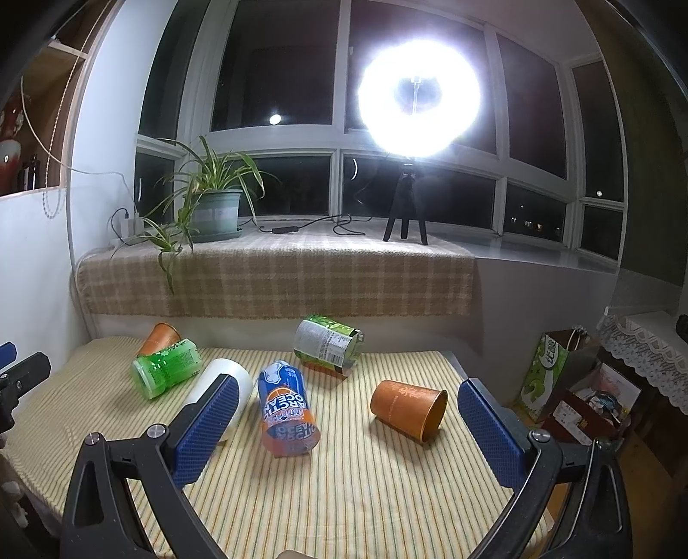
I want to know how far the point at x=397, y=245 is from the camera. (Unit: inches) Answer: The depth is 20 in.
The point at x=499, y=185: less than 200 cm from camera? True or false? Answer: true
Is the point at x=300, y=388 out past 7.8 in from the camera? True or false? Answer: true
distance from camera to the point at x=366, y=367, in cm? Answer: It's roughly 45 cm from the lens.
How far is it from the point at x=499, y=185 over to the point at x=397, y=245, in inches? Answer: It's about 44 in.
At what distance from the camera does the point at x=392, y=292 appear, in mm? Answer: It's roughly 486 mm from the lens.
